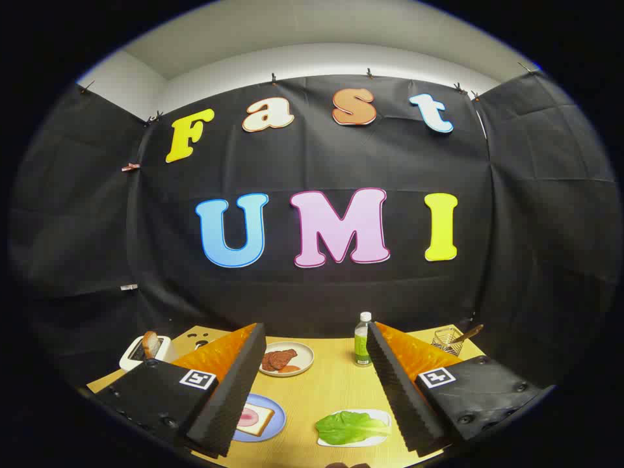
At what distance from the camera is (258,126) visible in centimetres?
82.4

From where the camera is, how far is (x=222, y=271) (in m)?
0.809

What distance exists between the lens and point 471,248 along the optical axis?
71.7cm

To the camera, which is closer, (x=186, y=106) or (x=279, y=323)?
(x=279, y=323)

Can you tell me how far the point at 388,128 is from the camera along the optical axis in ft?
2.479

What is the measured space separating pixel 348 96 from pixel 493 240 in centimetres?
100.0

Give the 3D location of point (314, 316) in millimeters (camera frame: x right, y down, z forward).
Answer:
(7, 365, 764)

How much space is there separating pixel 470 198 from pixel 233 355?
987 millimetres

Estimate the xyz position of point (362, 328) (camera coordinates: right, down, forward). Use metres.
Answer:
(0.133, 0.289, 0.506)

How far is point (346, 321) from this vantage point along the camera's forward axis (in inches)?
29.63

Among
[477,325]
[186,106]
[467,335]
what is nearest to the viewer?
[467,335]

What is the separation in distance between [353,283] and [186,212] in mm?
796

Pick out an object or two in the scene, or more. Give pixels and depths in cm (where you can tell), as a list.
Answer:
- small clear plastic bottle [362,342]
- square black-and-white coded marker [197,378]: 5.9 cm

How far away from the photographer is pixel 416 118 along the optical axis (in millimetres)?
743

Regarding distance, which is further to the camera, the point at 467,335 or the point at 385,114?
the point at 385,114

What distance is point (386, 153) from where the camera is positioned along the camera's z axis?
75.5 centimetres

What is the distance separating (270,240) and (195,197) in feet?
1.397

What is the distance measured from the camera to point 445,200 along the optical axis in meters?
0.730
